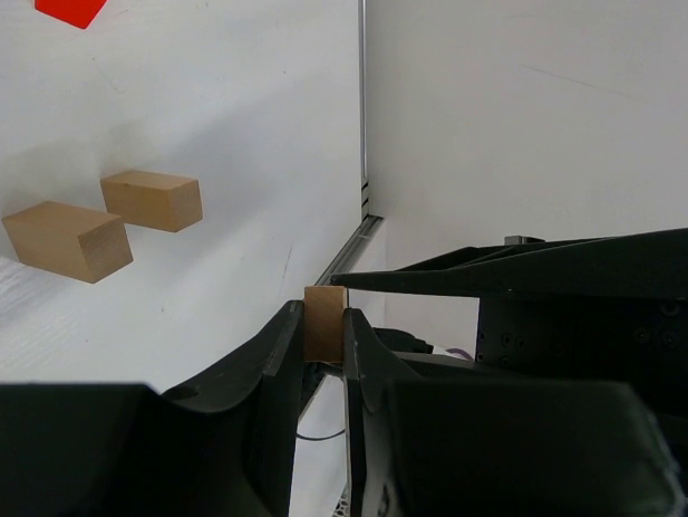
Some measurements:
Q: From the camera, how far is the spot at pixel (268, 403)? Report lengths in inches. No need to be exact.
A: Around 3in.
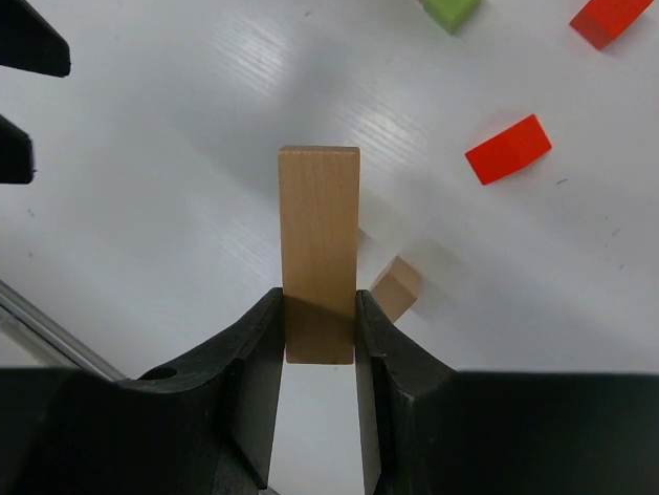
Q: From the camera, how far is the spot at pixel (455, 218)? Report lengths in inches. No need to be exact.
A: Around 11in.
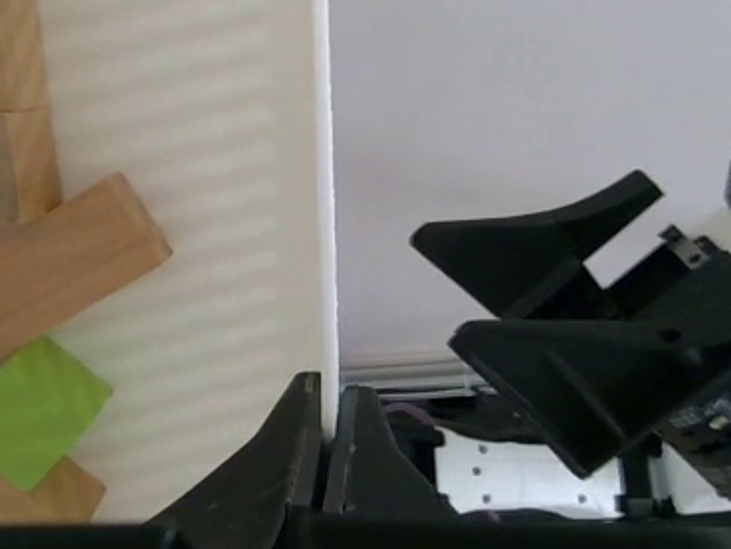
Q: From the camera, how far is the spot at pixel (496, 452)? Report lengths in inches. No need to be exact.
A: Around 22in.
